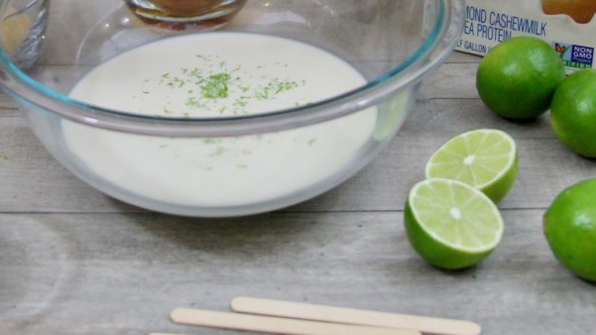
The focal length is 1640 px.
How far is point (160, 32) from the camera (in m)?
0.952
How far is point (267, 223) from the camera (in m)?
0.820
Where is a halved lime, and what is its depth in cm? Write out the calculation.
Position in the image: (451, 223)
Edges: (408, 199), (496, 246)
Size in pixels = sqrt((496 - 408)^2 + (246 - 199)^2) = 100 px
Physical size ≈ 4.7 cm
Depth = focal length * physical size / size in pixels = 1640 * 4.7 / 100 = 77.1 cm
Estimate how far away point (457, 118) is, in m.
0.899
